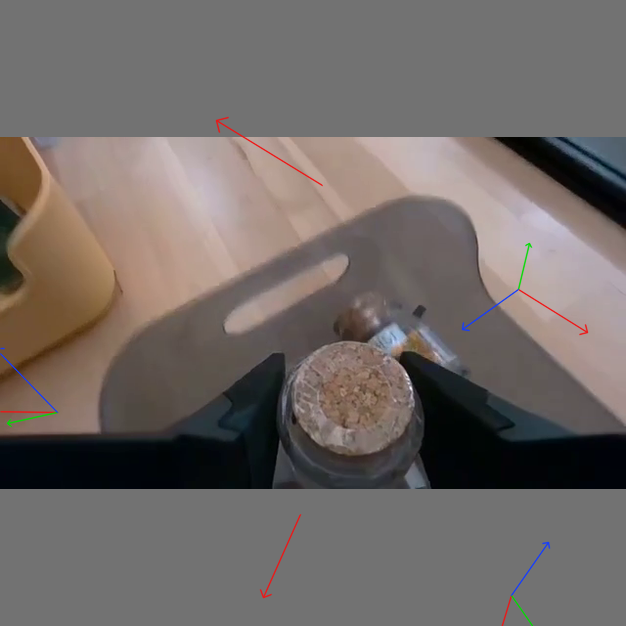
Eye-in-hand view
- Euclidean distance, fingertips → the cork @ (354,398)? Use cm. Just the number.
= 3.4
